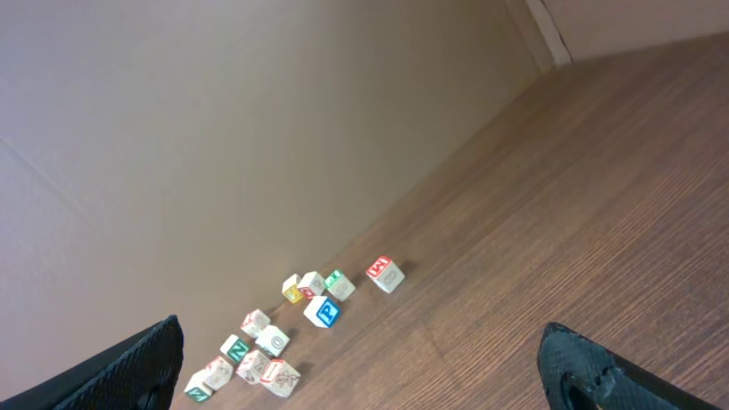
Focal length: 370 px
[request] if the hand moves 700 mm straight ahead, does it still fall short of the blue-lettered cube at (322, 311)
(yes/no)
[reply] no
[request] Is the gripper to the left of the blue-lettered cube at (322, 311) in the image? (yes/no)
[reply] no
